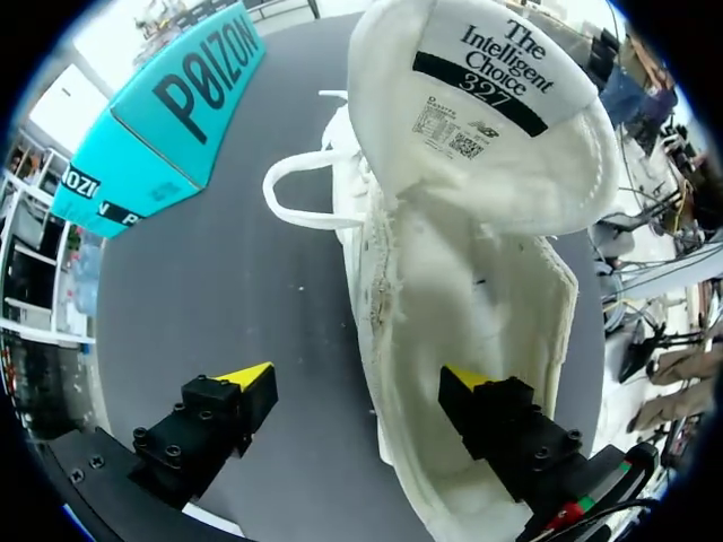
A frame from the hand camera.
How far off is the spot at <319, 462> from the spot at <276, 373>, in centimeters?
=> 8.2 cm.
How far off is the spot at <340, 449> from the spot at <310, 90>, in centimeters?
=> 38.6 cm.
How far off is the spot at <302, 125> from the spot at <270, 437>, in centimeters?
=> 30.4 cm.
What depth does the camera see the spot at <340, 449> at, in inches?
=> 5.7 in.
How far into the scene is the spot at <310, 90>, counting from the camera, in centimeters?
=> 23.5 cm.
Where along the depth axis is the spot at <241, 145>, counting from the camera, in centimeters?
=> 22.4 cm.
